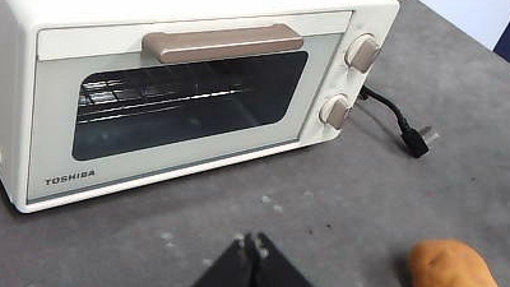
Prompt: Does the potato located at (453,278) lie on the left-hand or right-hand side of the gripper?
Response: right

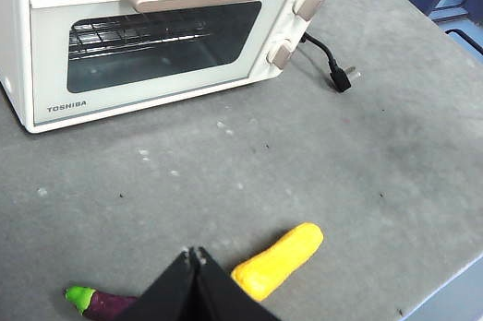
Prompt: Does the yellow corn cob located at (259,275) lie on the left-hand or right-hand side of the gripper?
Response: right

